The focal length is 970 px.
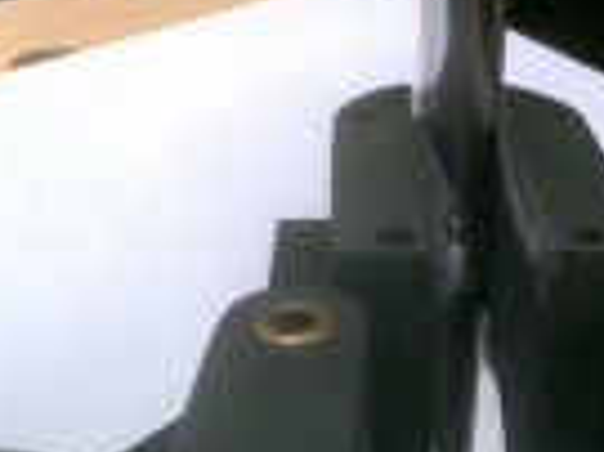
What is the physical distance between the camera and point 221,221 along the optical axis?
1.304ft

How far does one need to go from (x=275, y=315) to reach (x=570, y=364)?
24 mm

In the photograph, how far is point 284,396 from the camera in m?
0.064

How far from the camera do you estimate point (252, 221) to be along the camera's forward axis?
0.401 meters

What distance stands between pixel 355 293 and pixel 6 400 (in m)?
0.253

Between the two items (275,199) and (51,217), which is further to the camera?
(275,199)

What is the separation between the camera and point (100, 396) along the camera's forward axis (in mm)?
316

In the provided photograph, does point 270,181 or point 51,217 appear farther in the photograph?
point 270,181

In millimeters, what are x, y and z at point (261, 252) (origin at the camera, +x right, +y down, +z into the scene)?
(-15, 10, 386)

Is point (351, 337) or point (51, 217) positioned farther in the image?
point (51, 217)

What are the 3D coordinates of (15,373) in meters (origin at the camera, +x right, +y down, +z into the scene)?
(-0.089, 0.045, 0.317)

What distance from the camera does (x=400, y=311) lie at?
0.256 feet

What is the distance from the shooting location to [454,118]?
92 mm

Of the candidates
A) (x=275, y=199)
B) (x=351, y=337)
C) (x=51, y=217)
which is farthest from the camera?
(x=275, y=199)

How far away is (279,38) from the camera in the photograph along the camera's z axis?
542 millimetres

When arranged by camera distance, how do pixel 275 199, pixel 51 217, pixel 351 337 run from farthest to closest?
pixel 275 199 → pixel 51 217 → pixel 351 337

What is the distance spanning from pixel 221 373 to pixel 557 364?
0.028 meters

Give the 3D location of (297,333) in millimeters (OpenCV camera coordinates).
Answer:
(0, 8, 72)

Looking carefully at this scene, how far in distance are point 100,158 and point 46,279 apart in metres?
0.079

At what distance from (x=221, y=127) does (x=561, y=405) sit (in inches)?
15.21

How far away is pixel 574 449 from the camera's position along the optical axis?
0.265 ft

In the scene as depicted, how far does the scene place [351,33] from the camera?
56.2 centimetres

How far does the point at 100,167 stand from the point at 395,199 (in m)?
0.344
